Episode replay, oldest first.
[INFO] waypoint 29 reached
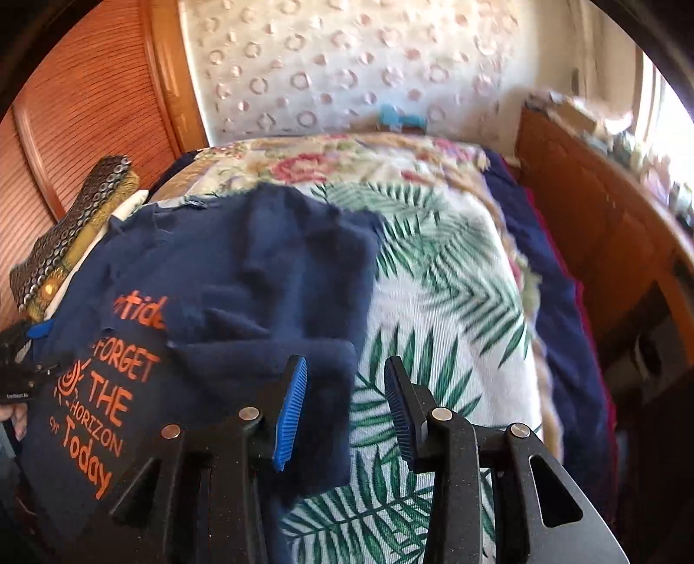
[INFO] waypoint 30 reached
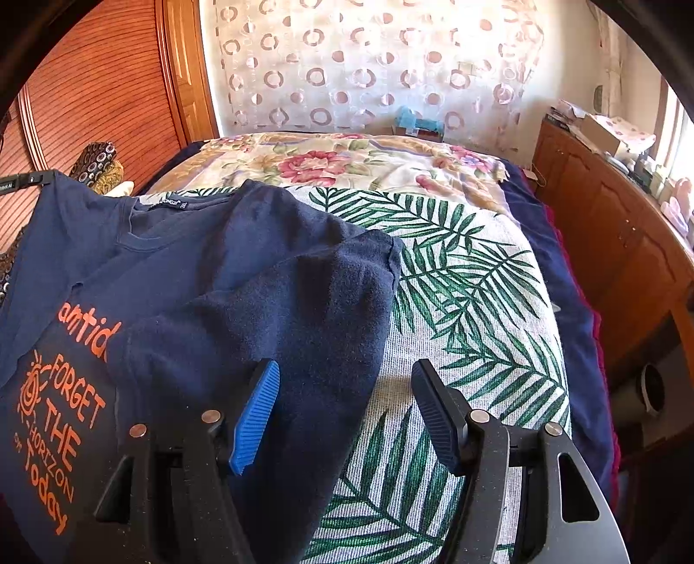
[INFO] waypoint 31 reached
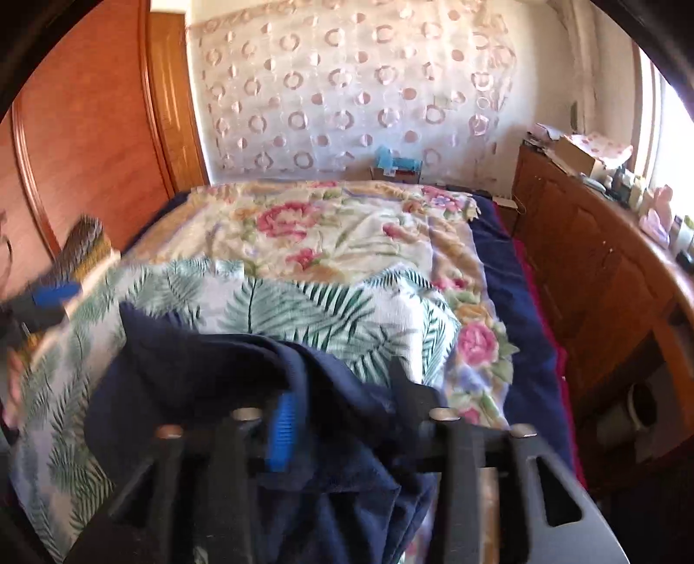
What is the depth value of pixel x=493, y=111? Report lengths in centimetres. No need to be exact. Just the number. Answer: 123
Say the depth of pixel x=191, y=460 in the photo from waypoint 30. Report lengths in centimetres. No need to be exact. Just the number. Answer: 5
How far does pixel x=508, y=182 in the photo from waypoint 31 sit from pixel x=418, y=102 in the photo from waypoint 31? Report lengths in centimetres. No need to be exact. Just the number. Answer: 84
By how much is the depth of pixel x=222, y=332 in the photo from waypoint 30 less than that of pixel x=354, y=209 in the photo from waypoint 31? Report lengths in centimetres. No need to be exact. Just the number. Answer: 85
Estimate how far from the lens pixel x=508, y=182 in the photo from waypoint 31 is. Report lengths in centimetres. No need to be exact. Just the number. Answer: 154
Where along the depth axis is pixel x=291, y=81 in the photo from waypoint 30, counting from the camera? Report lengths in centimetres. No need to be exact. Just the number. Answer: 136
